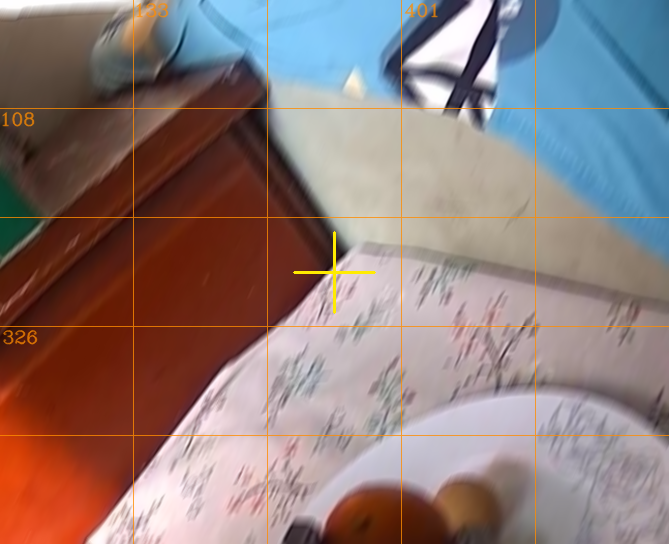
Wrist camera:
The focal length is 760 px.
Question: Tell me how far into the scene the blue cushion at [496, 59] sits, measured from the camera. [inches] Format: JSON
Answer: {"value_in": 12.2}

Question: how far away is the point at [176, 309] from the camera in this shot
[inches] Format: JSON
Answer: {"value_in": 19.7}

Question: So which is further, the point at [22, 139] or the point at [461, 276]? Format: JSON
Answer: {"value": "point at [22, 139]"}

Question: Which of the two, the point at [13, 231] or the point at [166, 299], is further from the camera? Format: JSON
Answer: {"value": "point at [166, 299]"}

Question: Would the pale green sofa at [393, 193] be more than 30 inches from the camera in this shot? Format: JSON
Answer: {"value": false}

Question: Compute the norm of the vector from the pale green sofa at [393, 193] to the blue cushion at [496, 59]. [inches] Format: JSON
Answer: {"value_in": 6.4}

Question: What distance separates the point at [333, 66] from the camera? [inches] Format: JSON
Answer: {"value_in": 15.9}

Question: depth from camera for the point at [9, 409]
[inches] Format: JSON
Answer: {"value_in": 17.5}

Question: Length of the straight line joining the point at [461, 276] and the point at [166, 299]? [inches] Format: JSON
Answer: {"value_in": 7.5}

